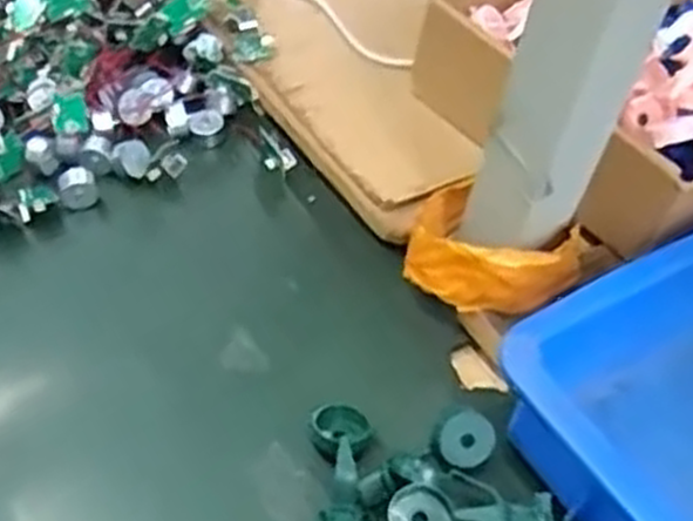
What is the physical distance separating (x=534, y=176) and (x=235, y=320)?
0.176 m

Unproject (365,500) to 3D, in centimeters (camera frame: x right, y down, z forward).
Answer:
(0.8, 11.4, 44.4)

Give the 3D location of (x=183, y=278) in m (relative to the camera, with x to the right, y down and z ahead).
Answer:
(-0.097, 0.011, 0.543)

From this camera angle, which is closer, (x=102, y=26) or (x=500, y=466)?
(x=500, y=466)

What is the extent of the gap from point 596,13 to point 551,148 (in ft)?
0.239

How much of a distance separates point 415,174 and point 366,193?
0.105ft

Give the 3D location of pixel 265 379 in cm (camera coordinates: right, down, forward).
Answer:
(-4.4, 6.5, 50.1)

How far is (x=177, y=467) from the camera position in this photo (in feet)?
1.529

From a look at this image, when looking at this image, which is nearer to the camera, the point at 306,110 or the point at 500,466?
the point at 500,466

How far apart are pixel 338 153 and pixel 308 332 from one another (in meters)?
0.123

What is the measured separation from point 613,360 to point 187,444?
22.5 centimetres

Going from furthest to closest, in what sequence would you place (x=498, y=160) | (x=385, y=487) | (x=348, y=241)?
(x=348, y=241)
(x=498, y=160)
(x=385, y=487)

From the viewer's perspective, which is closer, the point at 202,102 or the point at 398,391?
the point at 398,391

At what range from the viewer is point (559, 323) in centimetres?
45.1

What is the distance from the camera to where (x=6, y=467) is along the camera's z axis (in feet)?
1.489

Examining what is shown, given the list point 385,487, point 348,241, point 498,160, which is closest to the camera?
point 385,487

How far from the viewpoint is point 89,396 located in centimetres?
48.7

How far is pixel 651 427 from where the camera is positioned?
48.9 centimetres

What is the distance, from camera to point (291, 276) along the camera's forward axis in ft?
1.806

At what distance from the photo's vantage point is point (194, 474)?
1.522ft

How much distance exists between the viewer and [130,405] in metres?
0.484

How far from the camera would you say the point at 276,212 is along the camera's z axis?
1.930 feet

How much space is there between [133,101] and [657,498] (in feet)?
1.241
